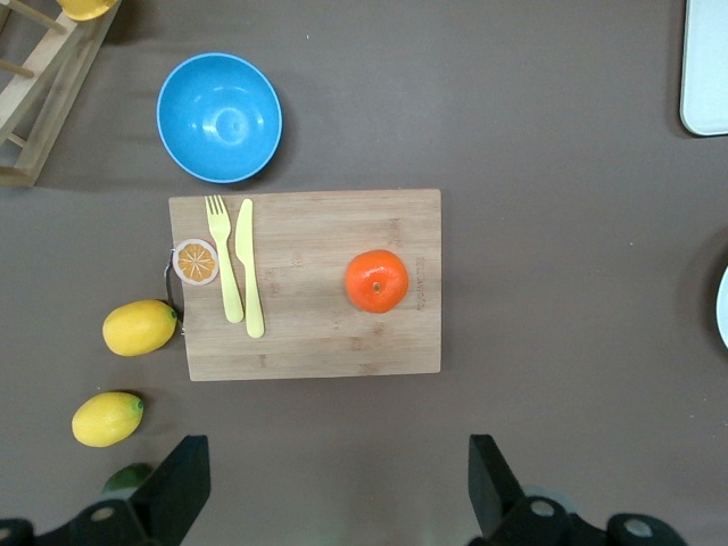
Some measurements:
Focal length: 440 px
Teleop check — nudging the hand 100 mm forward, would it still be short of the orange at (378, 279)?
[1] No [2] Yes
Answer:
2
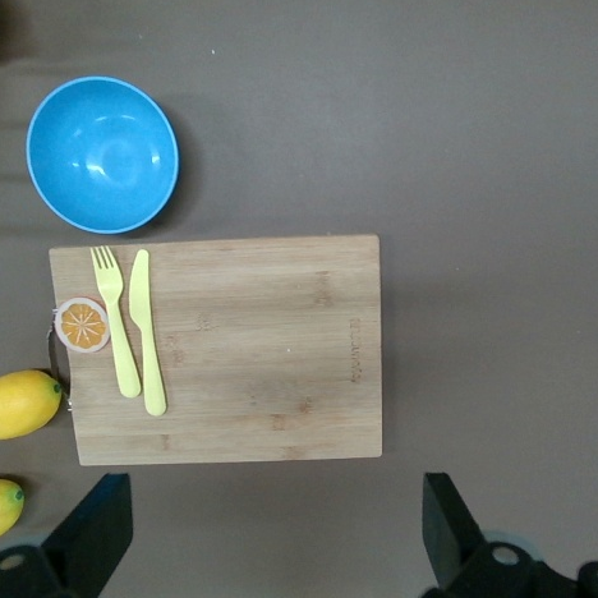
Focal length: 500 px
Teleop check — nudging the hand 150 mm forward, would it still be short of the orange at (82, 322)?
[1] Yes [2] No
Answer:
1
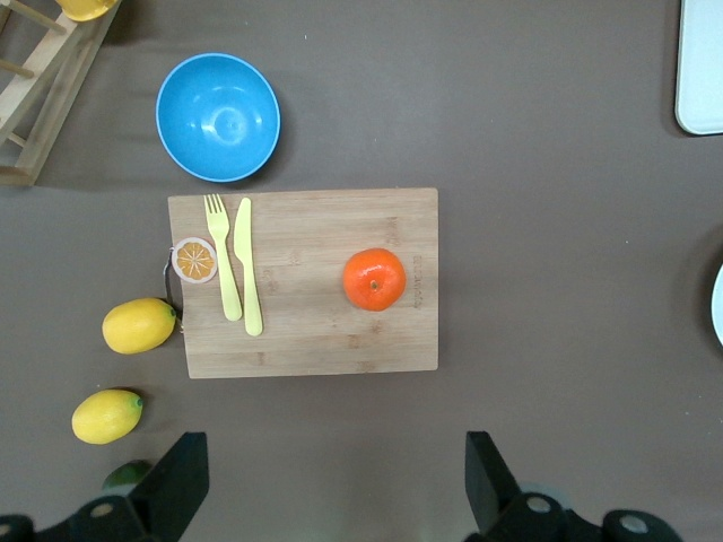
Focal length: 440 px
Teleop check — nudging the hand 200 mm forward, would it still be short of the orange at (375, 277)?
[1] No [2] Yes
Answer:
2
